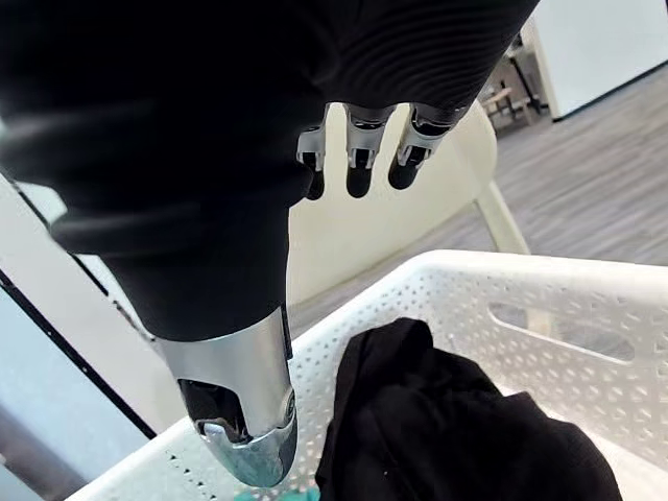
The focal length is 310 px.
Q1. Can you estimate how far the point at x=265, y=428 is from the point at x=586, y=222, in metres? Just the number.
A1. 1.529

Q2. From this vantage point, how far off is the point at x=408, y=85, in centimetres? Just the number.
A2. 8.6

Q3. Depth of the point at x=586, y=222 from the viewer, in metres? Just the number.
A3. 1.209

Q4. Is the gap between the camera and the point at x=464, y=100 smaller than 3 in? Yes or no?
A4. no

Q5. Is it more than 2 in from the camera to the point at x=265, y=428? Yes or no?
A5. yes

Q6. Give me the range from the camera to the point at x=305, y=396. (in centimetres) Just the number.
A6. 24.6

